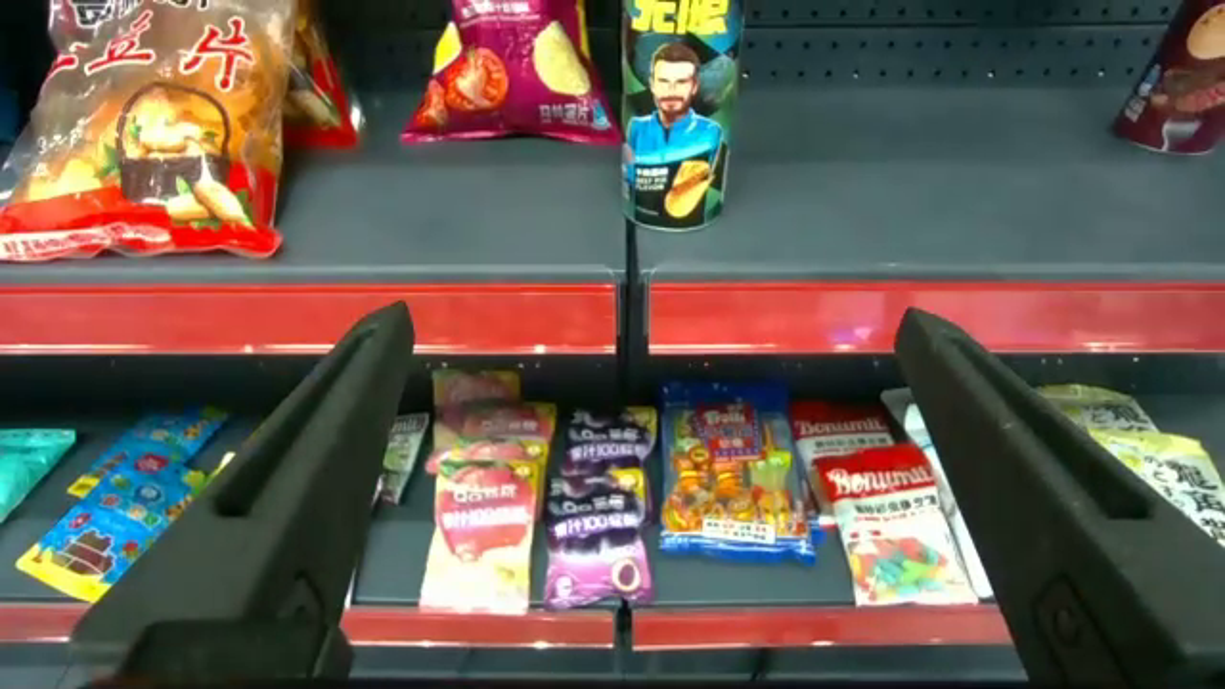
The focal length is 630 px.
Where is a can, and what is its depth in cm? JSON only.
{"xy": [678, 31], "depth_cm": 31.1}
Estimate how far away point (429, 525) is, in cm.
68.8
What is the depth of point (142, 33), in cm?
37.9
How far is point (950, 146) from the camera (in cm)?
47.8
